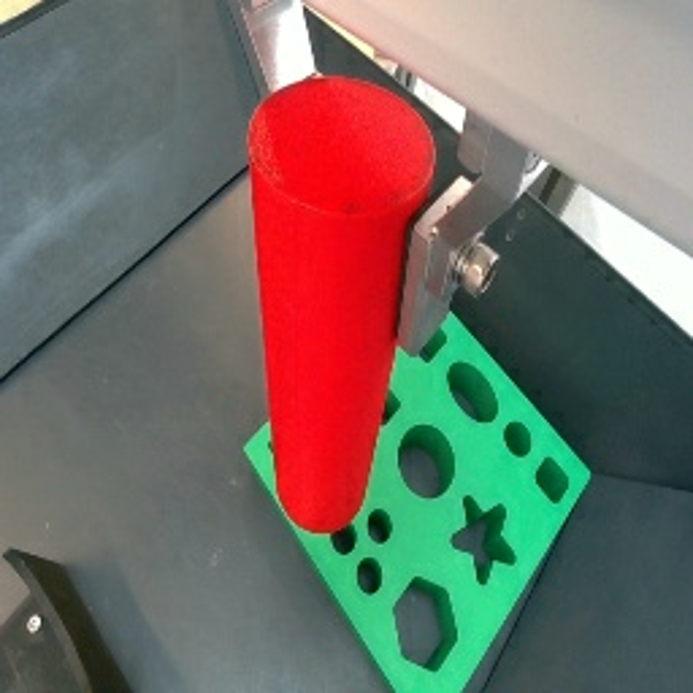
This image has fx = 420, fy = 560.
Seen from the camera, the point at column 531, row 640 lies at a depth of 36.8 cm.
The point at column 261, row 450 appears at a camera distance of 38.4 cm.
Seen from the camera, of the point at column 320, row 87 and the point at column 545, row 648 the further one is the point at column 545, row 648.
In this image, the depth of the point at column 369, row 142 is roughly 11.9 cm.
When the point at column 309, row 136 and the point at column 315, row 623 are compared by distance to the camera, the closer is the point at column 309, row 136.
The actual distance between the point at column 531, row 640 and the point at column 320, row 87 is close to 39.0 cm.
The distance from the point at column 315, row 623 to the point at column 309, row 136 is 35.1 cm.
